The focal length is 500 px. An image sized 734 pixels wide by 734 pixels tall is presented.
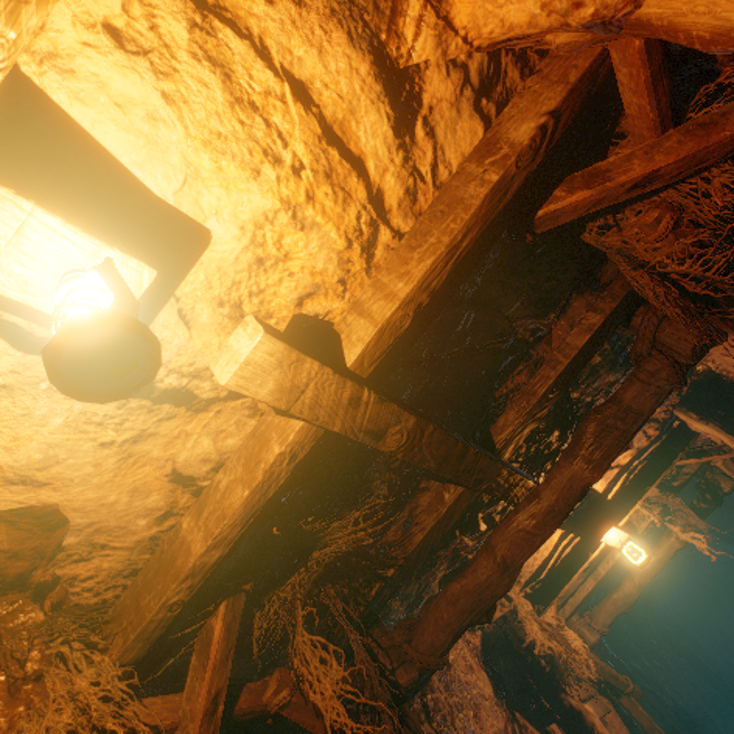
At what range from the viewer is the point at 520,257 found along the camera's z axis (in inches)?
131

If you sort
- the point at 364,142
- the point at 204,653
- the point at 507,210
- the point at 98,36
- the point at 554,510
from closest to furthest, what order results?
the point at 98,36, the point at 364,142, the point at 507,210, the point at 204,653, the point at 554,510

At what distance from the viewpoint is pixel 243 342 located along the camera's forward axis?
201cm

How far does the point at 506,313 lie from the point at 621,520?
196 inches

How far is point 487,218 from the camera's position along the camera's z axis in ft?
7.78

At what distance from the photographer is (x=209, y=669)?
2.88 metres

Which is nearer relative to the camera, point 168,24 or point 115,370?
point 115,370

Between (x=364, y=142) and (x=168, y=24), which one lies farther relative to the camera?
(x=364, y=142)

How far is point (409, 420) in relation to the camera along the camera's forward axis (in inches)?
110

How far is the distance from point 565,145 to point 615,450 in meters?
2.44

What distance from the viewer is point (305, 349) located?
2242mm

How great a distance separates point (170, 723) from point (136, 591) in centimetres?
78

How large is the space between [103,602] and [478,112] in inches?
135

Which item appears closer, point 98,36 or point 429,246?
point 98,36

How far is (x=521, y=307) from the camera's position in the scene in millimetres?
3722

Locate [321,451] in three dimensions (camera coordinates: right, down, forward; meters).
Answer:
(-0.25, 0.48, 2.89)

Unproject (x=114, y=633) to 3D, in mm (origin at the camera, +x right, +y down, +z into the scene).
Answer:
(-1305, 1391, 2717)

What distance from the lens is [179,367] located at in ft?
7.67

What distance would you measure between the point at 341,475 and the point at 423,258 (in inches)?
64.1

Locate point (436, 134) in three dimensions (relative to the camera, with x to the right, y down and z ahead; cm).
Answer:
(35, -114, 241)

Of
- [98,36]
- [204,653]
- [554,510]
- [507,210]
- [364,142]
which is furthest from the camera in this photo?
[554,510]

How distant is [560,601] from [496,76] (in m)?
8.87

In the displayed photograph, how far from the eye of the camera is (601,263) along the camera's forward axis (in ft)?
13.0
